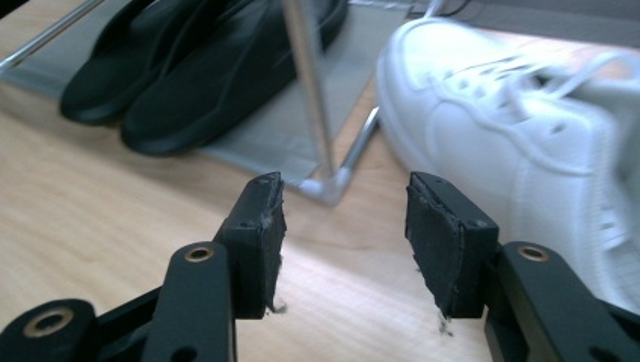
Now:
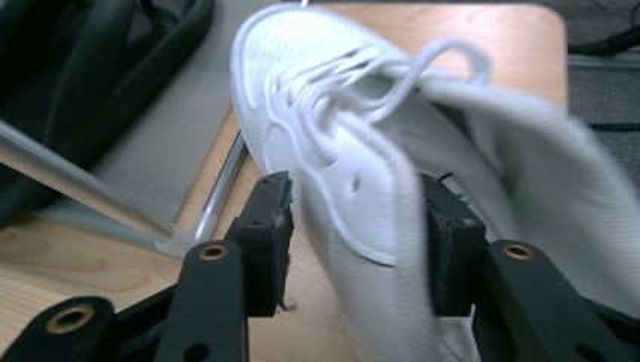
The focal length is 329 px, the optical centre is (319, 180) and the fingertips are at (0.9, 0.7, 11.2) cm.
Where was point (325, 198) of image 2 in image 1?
[520, 139]
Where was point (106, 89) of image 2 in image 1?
[270, 63]
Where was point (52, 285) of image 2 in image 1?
[206, 205]
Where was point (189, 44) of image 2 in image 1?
[327, 40]
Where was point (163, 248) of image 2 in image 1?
[305, 191]
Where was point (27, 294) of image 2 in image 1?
[186, 210]
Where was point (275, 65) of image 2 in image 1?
[441, 59]
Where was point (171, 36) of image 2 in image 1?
[316, 32]
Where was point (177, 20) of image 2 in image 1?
[320, 21]
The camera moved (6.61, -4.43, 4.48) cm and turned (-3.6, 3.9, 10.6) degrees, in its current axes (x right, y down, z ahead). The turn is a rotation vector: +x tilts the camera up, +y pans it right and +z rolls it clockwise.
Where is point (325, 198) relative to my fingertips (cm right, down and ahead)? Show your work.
Match in image 1: (520, 139)
Lens distortion: small
With the camera's turn undone = (520, 139) rotated by (3.6, -3.9, -10.6) degrees = (480, 86)
Shift in x = 480 - 325 = 155 px
Pixels from centre = 480 - 319 = 161 px
Depth = (focal length * move right - pixels from centre * move ahead) / shift = (329 * 6.61 - 161 * 4.48) / 155 = (2174.69 - 721.28) / 155 = 1453.41 / 155 = 9.4 cm
Right of the camera = (x - centre x) * depth / focal length = (325 - 319) * 9.4 / 329 = 0.2 cm
Down from the camera = (y - centre y) * depth / focal length = (198 - 180) * 9.4 / 329 = 0.5 cm
Offset = (right, down, depth) - fingertips = (0.2, 0.5, 9.4) - (0.9, 0.7, 11.2) = (-0.7, -0.2, -1.8) cm
Between the fingers? yes
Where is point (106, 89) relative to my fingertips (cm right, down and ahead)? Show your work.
Match in image 1: (270, 63)
Lens distortion: small
With the camera's turn undone = (270, 63) rotated by (3.6, -3.9, -10.6) degrees = (222, 51)
Shift in x = 222 - 106 = 116 px
Pixels from centre = 222 - 319 = -97 px
Depth = (focal length * move right - pixels from centre * move ahead) / shift = (329 * 6.61 - (-97) * 4.48) / 116 = (2174.69 - (-434.56)) / 116 = 2609.25 / 116 = 22.5 cm
Right of the camera = (x - centre x) * depth / focal length = (106 - 319) * 22.5 / 329 = -14.6 cm
Down from the camera = (y - centre y) * depth / focal length = (89 - 180) * 22.5 / 329 = -6.2 cm
Offset = (right, down, depth) - fingertips = (-14.6, -6.2, 22.5) - (0.9, 0.7, 11.2) = (-15.5, -6.9, 11.3) cm
Between the fingers? no
